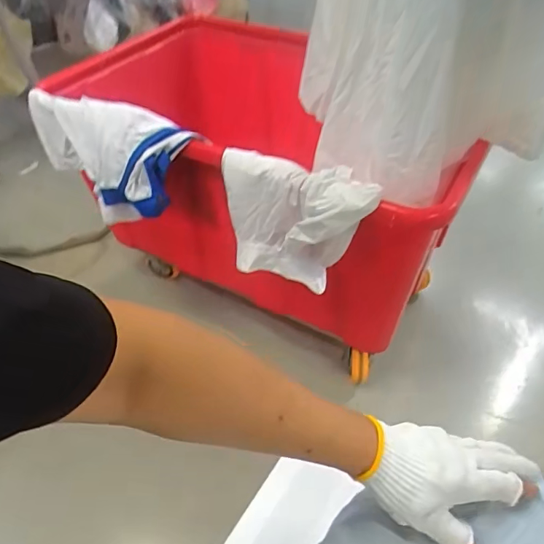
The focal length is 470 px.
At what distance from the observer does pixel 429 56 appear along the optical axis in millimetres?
908

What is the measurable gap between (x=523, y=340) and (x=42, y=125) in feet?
6.098

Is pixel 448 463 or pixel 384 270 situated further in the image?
pixel 384 270

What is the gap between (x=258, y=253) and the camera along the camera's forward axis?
4.008ft

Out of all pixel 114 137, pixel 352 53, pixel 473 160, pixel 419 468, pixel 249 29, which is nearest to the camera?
pixel 419 468

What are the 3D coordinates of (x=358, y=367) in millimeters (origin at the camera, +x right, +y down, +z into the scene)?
(297, 327, 1606)

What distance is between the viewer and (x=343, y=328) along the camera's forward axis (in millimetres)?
1478

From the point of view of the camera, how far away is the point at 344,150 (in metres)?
1.215

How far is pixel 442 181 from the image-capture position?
1.111 metres

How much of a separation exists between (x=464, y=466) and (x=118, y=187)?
3.703 feet

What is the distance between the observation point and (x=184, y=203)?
4.362 ft

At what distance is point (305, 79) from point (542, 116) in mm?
570

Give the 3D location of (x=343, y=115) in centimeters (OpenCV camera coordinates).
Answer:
(17.4, -38.3, 114.4)

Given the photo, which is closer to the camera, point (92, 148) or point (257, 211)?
point (257, 211)

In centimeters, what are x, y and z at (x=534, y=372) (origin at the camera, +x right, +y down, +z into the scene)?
(93.8, 36.1, 167.2)

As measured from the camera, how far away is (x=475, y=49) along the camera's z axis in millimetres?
931

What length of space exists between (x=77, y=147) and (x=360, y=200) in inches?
34.28

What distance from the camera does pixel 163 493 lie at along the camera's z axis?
4.376ft

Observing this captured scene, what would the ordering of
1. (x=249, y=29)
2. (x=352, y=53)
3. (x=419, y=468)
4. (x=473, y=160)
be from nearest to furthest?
(x=419, y=468)
(x=352, y=53)
(x=473, y=160)
(x=249, y=29)

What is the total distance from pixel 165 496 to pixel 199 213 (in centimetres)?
81.4

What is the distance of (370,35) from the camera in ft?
3.253

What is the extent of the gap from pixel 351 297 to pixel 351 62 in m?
0.636

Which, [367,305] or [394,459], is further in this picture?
[367,305]
